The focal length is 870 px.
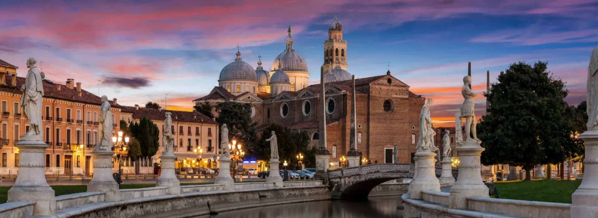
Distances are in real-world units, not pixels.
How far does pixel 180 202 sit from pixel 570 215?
2251 cm

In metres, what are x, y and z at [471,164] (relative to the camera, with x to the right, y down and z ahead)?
(4.57, 1.47, 22.95)

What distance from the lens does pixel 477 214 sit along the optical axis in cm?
2098

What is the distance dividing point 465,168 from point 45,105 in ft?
182

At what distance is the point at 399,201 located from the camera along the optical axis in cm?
5753

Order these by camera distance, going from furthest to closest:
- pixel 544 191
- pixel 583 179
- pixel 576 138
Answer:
pixel 576 138, pixel 544 191, pixel 583 179

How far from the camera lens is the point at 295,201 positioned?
179ft

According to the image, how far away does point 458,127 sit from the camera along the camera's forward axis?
1124 inches

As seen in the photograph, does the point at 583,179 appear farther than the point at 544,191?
No

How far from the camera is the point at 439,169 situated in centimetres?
5575

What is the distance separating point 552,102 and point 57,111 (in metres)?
42.3

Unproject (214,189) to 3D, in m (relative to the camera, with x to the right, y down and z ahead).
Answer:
(-4.13, 3.94, 42.59)

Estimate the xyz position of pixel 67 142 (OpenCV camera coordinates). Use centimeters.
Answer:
(-2035, 297, 7625)

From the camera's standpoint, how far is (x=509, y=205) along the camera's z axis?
19.9m

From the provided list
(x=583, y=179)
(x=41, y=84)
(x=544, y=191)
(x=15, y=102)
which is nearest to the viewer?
(x=583, y=179)

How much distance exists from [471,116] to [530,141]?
3076cm

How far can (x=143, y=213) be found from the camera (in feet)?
105

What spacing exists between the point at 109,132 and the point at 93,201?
8.72 feet

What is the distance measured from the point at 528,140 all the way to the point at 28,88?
38709 mm

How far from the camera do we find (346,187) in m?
59.9

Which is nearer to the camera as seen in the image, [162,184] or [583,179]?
[583,179]

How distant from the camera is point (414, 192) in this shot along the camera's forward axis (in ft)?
105

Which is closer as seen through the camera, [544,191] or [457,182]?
[457,182]
